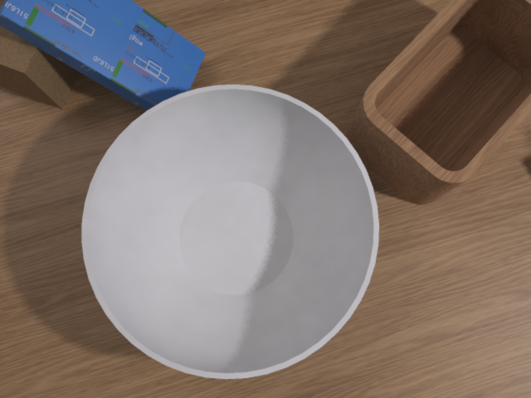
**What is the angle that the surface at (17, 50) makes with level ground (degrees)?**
0

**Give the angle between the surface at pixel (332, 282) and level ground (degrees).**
54

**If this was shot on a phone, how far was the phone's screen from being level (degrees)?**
12

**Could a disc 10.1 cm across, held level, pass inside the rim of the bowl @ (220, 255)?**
Yes.

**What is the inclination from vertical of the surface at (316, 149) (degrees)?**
31

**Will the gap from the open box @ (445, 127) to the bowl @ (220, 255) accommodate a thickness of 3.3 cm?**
No.

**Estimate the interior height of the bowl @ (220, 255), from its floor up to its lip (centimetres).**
7.7

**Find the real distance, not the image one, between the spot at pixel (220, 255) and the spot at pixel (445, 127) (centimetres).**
23.1

